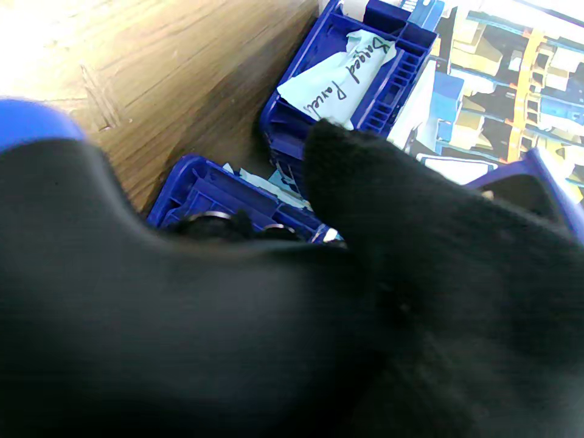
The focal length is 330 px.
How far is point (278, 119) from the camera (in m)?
0.401
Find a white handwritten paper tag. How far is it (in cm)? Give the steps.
Location: (325, 92)
Endpoints: (310, 116), (360, 30)
Size in pixels = sqrt((360 - 310)^2 + (116 - 30)^2) = 99 px
Actual size: about 12.1 cm
Distance = focal length * actual size / size in pixels = 330 * 12.1 / 99 = 40.3 cm
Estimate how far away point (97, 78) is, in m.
0.190
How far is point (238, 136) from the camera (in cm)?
40.0
